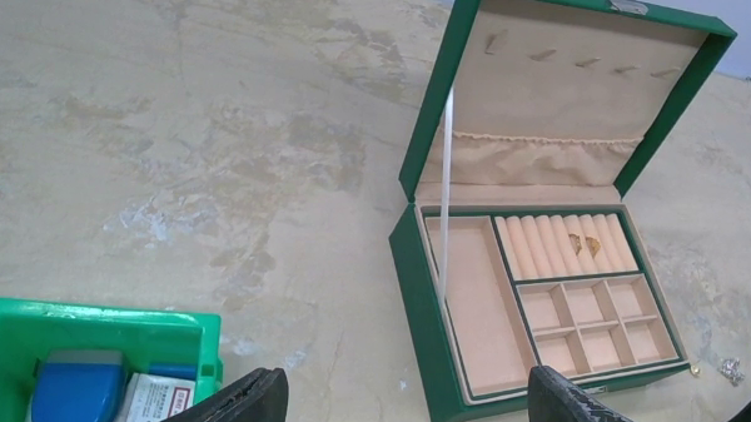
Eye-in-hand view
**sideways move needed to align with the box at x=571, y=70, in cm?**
11.2 centimeters right.

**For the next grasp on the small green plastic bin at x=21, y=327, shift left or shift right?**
Left.

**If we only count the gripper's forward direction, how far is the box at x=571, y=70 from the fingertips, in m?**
0.311 meters.

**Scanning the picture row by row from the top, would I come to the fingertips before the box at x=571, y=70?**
No.

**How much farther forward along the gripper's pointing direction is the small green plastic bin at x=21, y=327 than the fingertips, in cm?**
10.0 centimeters.

